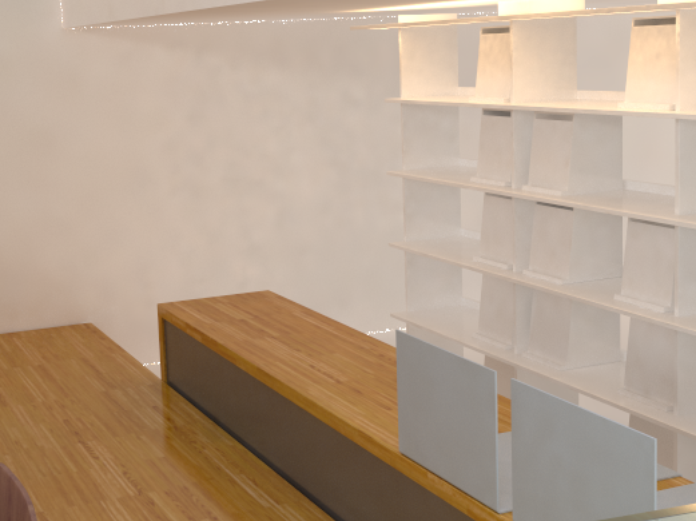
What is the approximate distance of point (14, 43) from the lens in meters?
5.82

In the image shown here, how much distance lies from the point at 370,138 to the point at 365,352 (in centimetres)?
279

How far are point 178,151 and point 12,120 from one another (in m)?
0.91

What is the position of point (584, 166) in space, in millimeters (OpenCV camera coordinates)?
(858, -347, 4420)

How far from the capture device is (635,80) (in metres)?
4.01

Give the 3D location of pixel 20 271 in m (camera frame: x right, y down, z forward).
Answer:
(-1.69, 0.06, 6.01)

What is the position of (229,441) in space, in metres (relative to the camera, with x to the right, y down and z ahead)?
(-0.43, 0.66, 4.30)

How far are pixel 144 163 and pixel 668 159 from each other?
11.4ft

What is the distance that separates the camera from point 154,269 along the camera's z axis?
6336mm

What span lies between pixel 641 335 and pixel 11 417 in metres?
2.40

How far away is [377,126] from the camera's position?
22.3 ft

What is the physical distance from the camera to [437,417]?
296cm

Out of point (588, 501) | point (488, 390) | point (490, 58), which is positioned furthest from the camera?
point (490, 58)

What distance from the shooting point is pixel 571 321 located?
451cm

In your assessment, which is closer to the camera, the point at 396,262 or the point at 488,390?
the point at 488,390

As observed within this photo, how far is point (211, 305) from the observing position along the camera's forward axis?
500cm

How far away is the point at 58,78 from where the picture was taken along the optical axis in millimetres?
5945

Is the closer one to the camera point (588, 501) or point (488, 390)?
point (588, 501)

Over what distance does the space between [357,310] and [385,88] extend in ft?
4.23

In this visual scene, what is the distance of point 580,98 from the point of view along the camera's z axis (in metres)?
4.70

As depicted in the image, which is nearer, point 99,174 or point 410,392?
point 410,392

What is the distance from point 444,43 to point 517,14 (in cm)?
91

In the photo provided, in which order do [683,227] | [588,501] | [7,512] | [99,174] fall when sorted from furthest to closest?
[99,174], [683,227], [588,501], [7,512]
